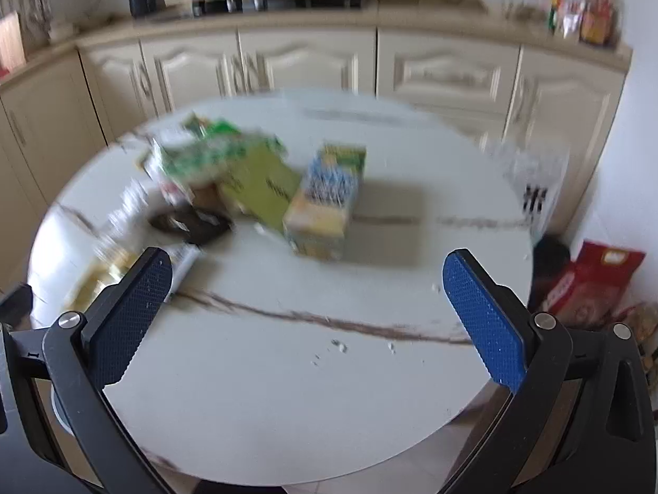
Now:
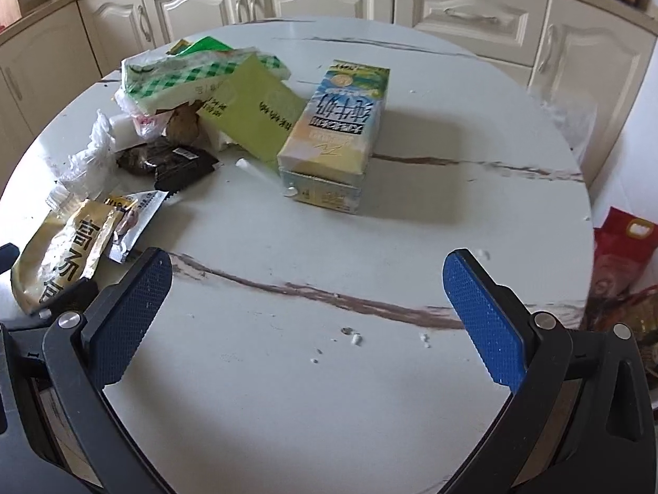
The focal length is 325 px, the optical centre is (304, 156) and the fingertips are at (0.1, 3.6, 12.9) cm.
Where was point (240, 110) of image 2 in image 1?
[252, 186]
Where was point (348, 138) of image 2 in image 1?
[334, 208]
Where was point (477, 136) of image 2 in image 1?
[437, 198]
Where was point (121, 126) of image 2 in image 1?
[153, 194]
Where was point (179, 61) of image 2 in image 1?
[201, 143]
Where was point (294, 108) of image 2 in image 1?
[292, 182]
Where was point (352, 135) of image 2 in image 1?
[337, 205]
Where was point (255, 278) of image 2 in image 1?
[268, 309]
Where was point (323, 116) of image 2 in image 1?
[315, 190]
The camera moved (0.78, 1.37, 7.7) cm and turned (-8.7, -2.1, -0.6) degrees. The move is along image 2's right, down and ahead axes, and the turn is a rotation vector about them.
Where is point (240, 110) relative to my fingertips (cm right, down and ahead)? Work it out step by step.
Match in image 1: (252, 186)
Lens distortion: small
Without the rotation = (252, 186) rotated by (8.7, 2.1, 0.6) degrees = (264, 136)
Parallax in y = 136 - 110 = 26 px
Pixels from centre = 136 - 156 = -20 px
Depth = (focal length * move down - pixels from centre * move ahead) / parallax = (325 * 1.37 - (-20) * 7.7) / 26 = (445.25 - (-154)) / 26 = 599.25 / 26 = 23.0 cm
Right of the camera = (x - centre x) * depth / focal length = (240 - 304) * 23.0 / 325 = -4.5 cm
Down from the camera = (y - centre y) * depth / focal length = (110 - 156) * 23.0 / 325 = -3.3 cm
From the fingertips = (right, down, depth) - fingertips = (-4.5, -3.3, 23.0) - (0.1, 3.6, 12.9) = (-4.6, -6.9, 10.1) cm
Between the fingers? no
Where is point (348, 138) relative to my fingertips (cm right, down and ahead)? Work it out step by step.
Match in image 1: (334, 208)
Lens distortion: small
Without the rotation = (334, 208) rotated by (8.7, 2.1, 0.6) degrees = (345, 159)
Parallax in y = 159 - 138 = 21 px
Pixels from centre = 159 - 156 = 3 px
Depth = (focal length * move down - pixels from centre * move ahead) / parallax = (325 * 1.37 - 3 * 7.7) / 21 = (445.25 - 23.1) / 21 = 422.15 / 21 = 20.1 cm
Right of the camera = (x - centre x) * depth / focal length = (348 - 304) * 20.1 / 325 = 2.7 cm
Down from the camera = (y - centre y) * depth / focal length = (138 - 156) * 20.1 / 325 = -1.1 cm
From the fingertips = (right, down, depth) - fingertips = (2.7, -1.1, 20.1) - (0.1, 3.6, 12.9) = (2.6, -4.7, 7.2) cm
Between the fingers? no
